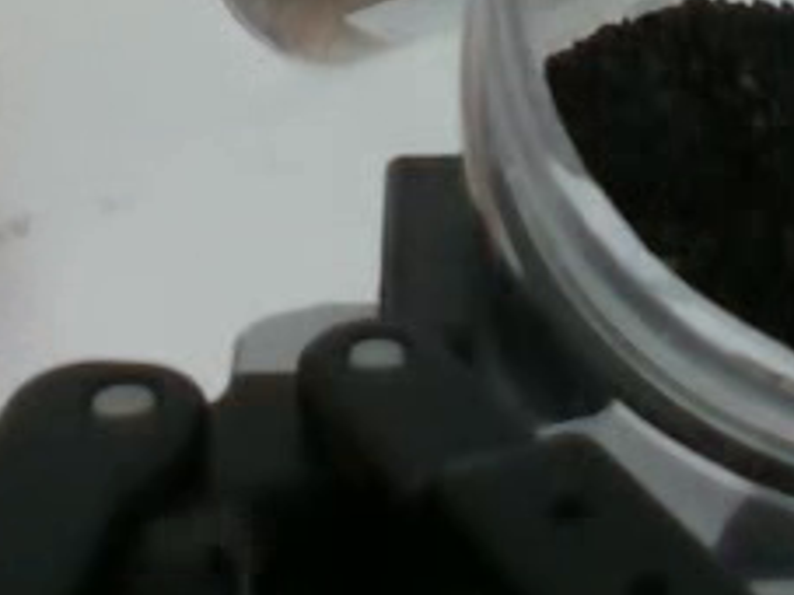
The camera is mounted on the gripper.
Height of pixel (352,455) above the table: 286 millimeters
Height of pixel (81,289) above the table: 0 millimeters
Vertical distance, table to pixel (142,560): 278 millimeters
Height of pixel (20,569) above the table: 285 millimeters
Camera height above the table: 397 millimeters
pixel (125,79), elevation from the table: 0 millimeters
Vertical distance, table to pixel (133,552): 278 millimeters
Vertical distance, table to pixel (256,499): 278 millimeters
